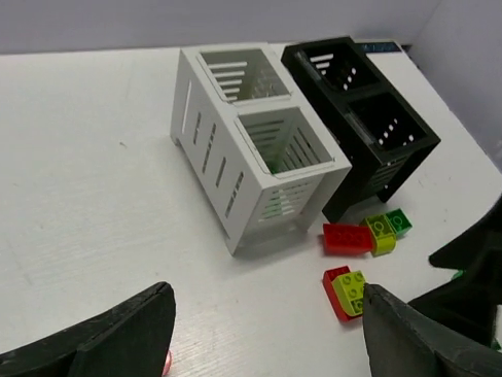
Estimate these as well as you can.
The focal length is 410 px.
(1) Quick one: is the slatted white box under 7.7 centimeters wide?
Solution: No
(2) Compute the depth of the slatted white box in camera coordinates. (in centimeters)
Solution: 39.7
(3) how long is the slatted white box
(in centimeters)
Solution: 23.3
